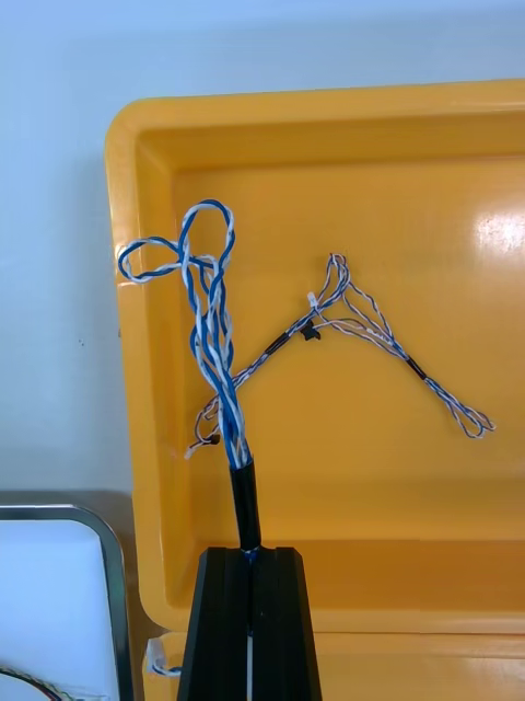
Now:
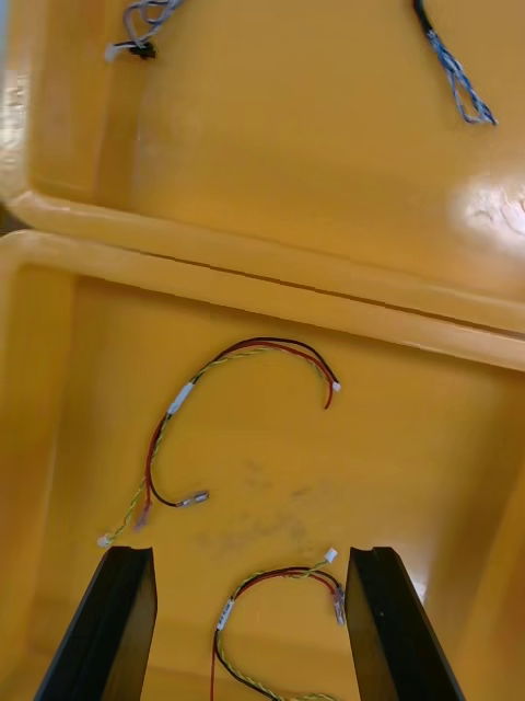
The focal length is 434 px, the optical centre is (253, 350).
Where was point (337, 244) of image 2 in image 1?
[387, 539]
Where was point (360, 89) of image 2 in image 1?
[379, 428]
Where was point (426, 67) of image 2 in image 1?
[427, 402]
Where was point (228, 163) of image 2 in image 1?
[289, 500]
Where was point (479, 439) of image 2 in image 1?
out of view
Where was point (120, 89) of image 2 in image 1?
[198, 467]
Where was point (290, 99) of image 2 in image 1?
[327, 447]
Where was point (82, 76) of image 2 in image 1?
[177, 494]
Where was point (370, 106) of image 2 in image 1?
[390, 439]
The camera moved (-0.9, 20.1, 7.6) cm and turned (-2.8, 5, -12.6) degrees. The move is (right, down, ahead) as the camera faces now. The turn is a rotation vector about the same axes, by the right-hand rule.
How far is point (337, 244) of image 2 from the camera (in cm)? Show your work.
Same point in image 1: (387, 539)
Lens distortion: small
Corrected for the turn = (387, 539) rotated by (2.8, -5, 12.6) degrees = (304, 531)
Disparity in y = 531 - 244 = 287 px
Pixels from centre = 531 - 350 = 181 px
Depth = (focal length * move down - pixels from centre * move ahead) / disparity = (434 * 20.1 - 181 * 7.6) / 287 = (8723.4 - 1375.6) / 287 = 7347.8 / 287 = 25.6 cm
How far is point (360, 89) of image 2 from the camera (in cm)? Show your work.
Same point in image 1: (379, 428)
Lens distortion: small
Corrected for the turn = (379, 428) rotated by (2.8, -5, 12.6) degrees = (321, 426)
Disparity in y = 426 - 89 = 337 px
Pixels from centre = 426 - 350 = 76 px
Depth = (focal length * move down - pixels from centre * move ahead) / disparity = (434 * 20.1 - 76 * 7.6) / 337 = (8723.4 - 577.6) / 337 = 8145.8 / 337 = 24.2 cm
